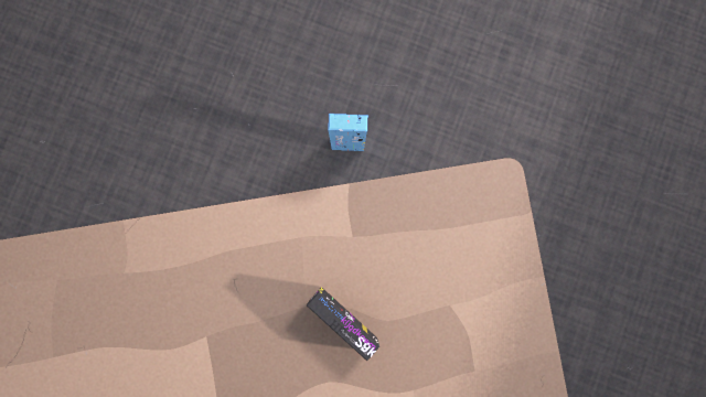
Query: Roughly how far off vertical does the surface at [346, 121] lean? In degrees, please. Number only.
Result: 89
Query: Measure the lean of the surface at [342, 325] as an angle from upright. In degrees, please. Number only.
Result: 90
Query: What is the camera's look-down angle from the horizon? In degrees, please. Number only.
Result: 85
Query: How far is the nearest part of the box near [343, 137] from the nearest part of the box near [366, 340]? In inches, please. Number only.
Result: 3.8
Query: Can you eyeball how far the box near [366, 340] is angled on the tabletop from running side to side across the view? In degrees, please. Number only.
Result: 42
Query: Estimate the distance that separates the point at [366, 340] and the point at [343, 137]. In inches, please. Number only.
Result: 5.1
